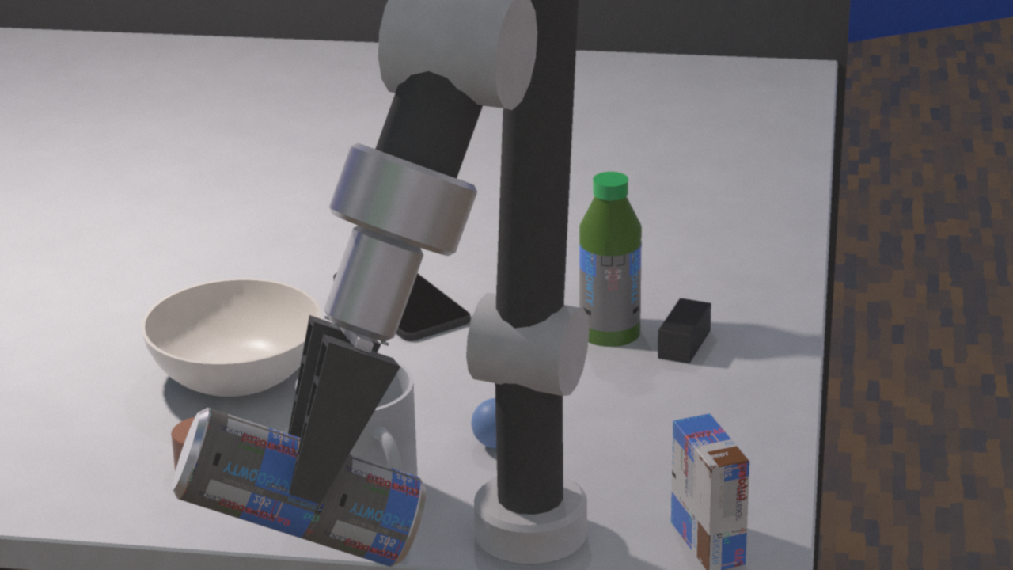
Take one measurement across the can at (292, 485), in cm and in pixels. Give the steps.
True span ≈ 13.7 cm
Opposite edges: (182, 449), (418, 527)
Span in the image = √((418 − 182)² + (527 − 449)²) = 249 px
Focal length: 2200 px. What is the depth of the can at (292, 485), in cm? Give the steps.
Distance = focal length × true span / span in the image = 2200 × 13.7 / 249 = 121.0 cm
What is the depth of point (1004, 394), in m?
3.347
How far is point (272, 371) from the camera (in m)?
1.790
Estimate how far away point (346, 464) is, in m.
1.223
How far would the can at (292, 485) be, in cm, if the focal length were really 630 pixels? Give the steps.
Distance = focal length × true span / span in the image = 630 × 13.7 / 249 = 34.7 cm
